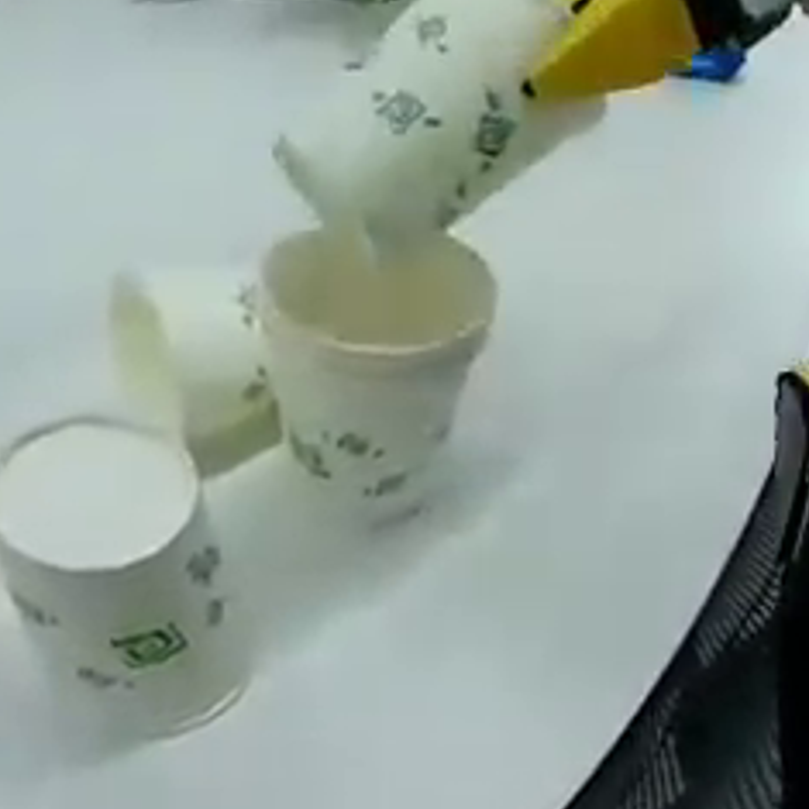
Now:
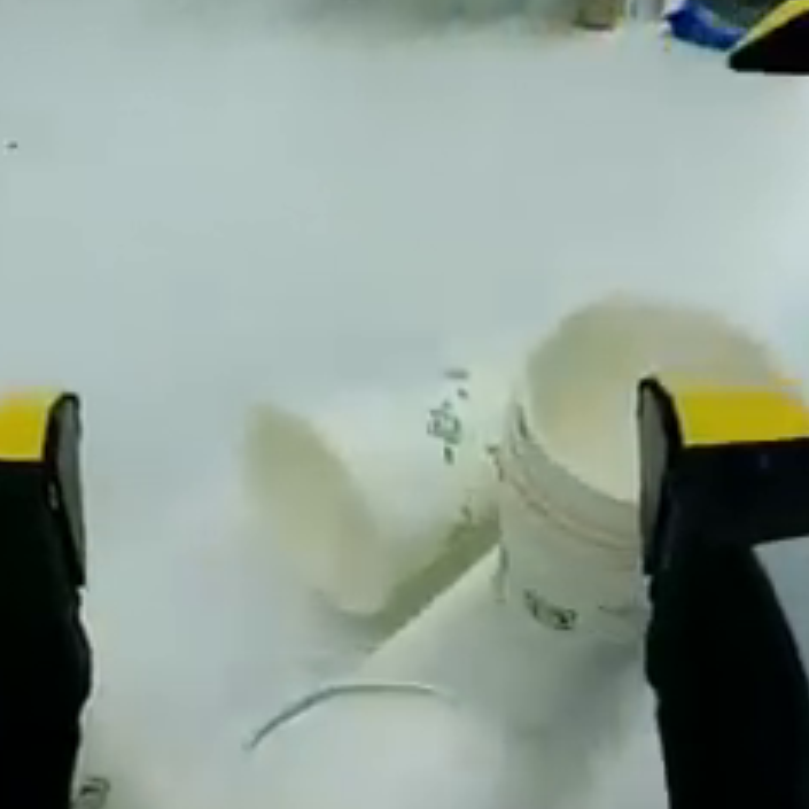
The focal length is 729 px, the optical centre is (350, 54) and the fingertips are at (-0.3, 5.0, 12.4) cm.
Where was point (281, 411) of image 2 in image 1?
[127, 281]
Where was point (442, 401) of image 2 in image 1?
[250, 284]
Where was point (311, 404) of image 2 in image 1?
[146, 274]
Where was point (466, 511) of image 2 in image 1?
[261, 373]
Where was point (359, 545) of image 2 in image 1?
[165, 382]
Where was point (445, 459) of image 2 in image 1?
[244, 324]
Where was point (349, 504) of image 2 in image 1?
[158, 341]
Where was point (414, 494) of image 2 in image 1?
[212, 346]
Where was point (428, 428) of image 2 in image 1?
[235, 299]
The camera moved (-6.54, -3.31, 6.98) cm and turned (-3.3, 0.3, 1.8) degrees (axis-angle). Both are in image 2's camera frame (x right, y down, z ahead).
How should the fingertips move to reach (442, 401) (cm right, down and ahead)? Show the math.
In image 1: (250, 284)
Lens distortion: large, but it has little effect on this depth
With the camera's turn undone = (250, 284) rotated by (3.3, -0.3, -1.8) degrees = (254, 242)
Disparity in x = 254 − 442 = -188 px
Pixels from centre = 254 − 350 = -96 px
Depth = (focal length × move right − pixels from centre × move ahead) / disparity = (729 × (-6.54) − (-96) × 6.98) / (-188) = (-4767.66 − (-670.08)) / (-188) = -4097.58 / (-188) = 21.8 cm
Right of the camera ≈ 3.0 cm
Down from the camera ≈ 11.3 cm
From the fingertips = (right, down, depth) − fingertips = (3.0, 11.3, 21.8) − (-0.3, 5.0, 12.4) = (3.3, 6.3, 9.4) cm
Is that point where the fingertips would close? no
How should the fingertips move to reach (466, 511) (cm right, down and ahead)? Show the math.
In image 1: (261, 373)
Lens distortion: too large to triangulate
Estimated depth ≈ 18.5 cm
Right of the camera ≈ 3.5 cm
Down from the camera ≈ 13.7 cm
From the fingertips = (right, down, depth) − fingertips = (3.5, 13.7, 18.5) − (-0.3, 5.0, 12.4) = (3.8, 8.7, 6.1) cm
Is that point where the fingertips would close? no
